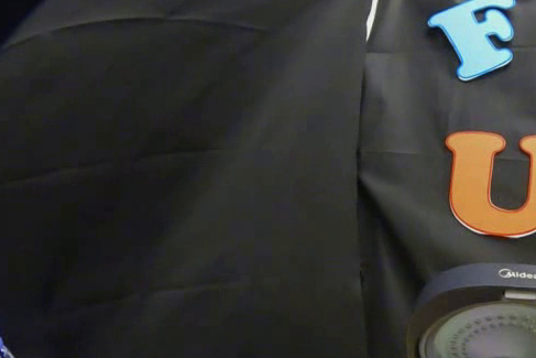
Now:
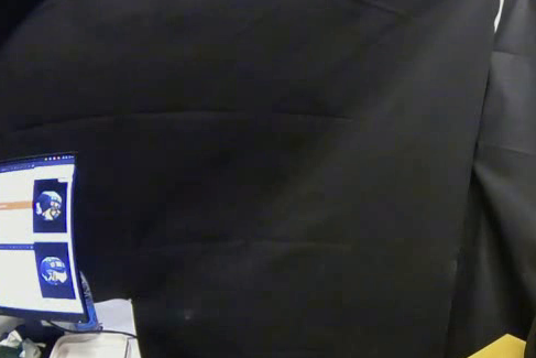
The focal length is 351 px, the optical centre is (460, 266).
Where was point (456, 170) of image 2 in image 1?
[340, 183]
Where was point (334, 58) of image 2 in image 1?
[197, 89]
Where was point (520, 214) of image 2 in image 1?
[413, 218]
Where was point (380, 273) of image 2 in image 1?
[282, 302]
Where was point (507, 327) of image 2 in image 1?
hidden
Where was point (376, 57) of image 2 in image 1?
[241, 80]
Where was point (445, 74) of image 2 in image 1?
[315, 85]
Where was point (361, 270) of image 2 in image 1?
[261, 302]
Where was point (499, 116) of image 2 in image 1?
[377, 119]
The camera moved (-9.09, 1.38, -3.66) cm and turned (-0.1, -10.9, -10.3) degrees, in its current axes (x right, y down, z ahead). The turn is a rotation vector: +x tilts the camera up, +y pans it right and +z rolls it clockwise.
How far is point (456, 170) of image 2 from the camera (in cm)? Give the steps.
In image 1: (340, 183)
Lens distortion: too large to triangulate
Depth by eye: about 98.5 cm
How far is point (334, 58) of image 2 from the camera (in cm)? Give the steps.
In image 1: (197, 89)
Lens distortion: too large to triangulate
Depth by eye: about 63.0 cm
